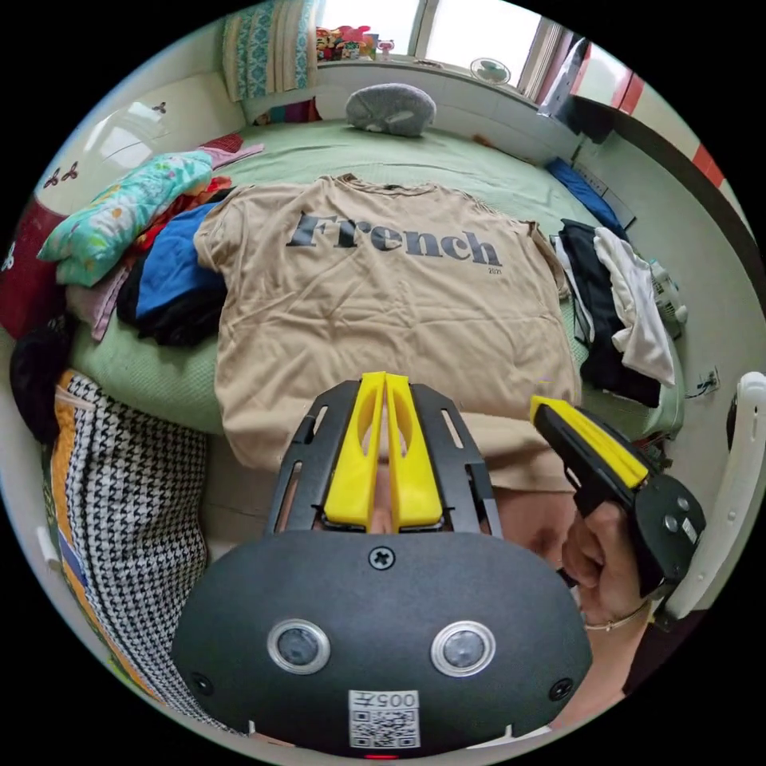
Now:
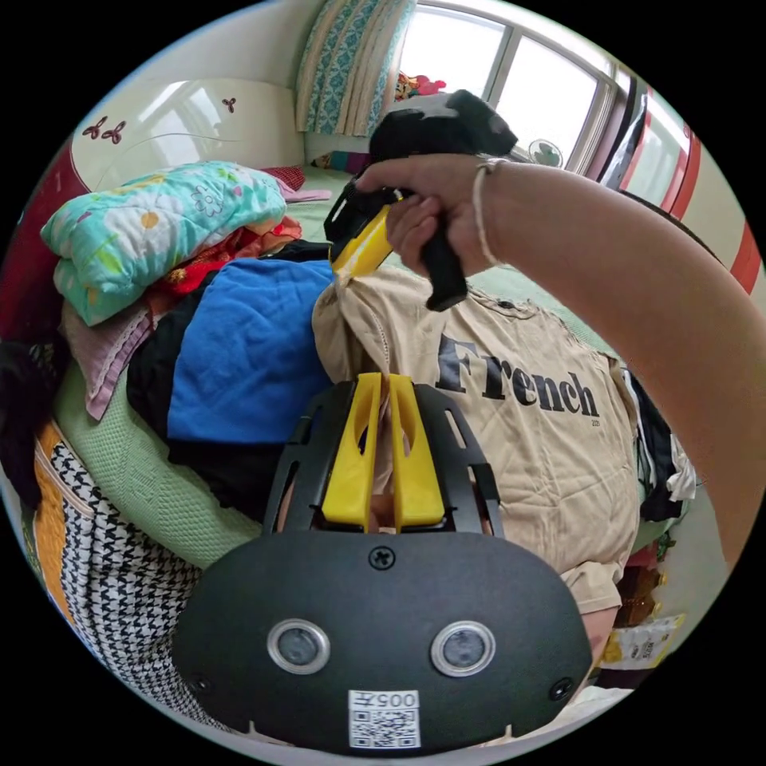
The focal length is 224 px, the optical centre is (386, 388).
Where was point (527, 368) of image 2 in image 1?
[398, 227]
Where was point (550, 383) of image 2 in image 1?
[428, 236]
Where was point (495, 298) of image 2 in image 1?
[383, 184]
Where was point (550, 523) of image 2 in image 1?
[404, 343]
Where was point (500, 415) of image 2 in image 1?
[352, 258]
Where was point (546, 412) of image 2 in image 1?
[415, 257]
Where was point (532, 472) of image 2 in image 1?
[382, 298]
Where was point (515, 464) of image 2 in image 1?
[362, 292]
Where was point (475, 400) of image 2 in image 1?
[325, 250]
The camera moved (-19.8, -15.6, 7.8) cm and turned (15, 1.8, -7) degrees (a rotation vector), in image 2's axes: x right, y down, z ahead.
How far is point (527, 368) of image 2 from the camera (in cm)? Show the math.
Same point in image 1: (398, 227)
Lens distortion: too large to triangulate
Estimated depth ~ 33.6 cm
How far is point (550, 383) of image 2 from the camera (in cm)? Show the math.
Same point in image 1: (428, 236)
Lens distortion: too large to triangulate
Estimated depth ~ 33.3 cm
